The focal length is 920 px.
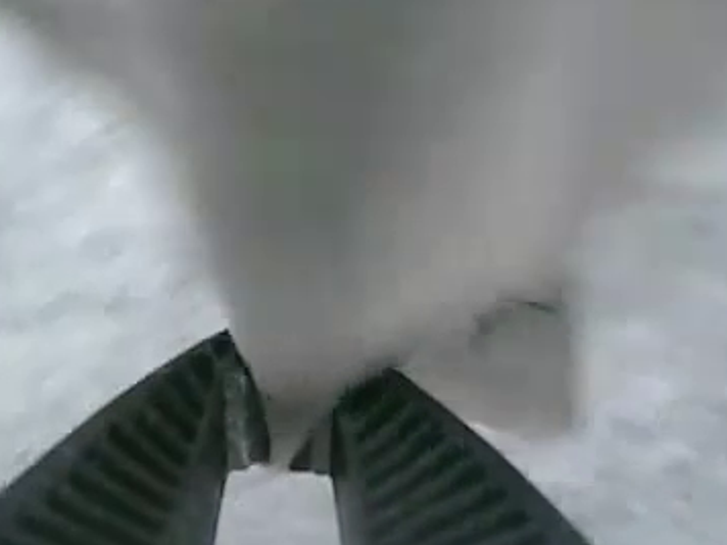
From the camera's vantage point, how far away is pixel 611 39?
18.7 centimetres

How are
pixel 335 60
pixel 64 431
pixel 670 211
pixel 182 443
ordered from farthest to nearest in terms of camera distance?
pixel 64 431, pixel 670 211, pixel 335 60, pixel 182 443

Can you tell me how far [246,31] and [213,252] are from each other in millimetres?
53

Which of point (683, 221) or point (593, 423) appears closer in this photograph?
point (683, 221)

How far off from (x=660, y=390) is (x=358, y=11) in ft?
0.42

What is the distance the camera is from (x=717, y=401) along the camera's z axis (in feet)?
0.80

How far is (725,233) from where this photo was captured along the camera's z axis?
0.22 metres

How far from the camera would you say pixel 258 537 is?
26.5cm

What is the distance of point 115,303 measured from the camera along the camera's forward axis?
0.23 metres

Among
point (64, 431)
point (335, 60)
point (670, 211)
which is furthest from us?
point (64, 431)

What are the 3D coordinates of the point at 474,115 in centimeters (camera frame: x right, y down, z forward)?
(2.3, -3.3, 19.2)

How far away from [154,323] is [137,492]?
13.5cm

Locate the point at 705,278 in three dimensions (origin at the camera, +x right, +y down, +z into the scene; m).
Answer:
(0.084, 0.001, 0.227)

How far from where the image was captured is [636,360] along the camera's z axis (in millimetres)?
238

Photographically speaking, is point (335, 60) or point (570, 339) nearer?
point (335, 60)

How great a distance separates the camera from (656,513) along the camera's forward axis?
26.3 centimetres

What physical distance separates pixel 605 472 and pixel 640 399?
2.5 centimetres

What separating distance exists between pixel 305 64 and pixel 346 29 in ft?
0.04

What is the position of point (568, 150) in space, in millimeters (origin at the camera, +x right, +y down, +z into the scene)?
(45, -27, 200)

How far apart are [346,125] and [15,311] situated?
0.319 feet

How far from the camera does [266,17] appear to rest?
0.597 feet

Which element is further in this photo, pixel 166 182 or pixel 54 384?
pixel 54 384

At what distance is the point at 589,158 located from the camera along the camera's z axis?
205mm
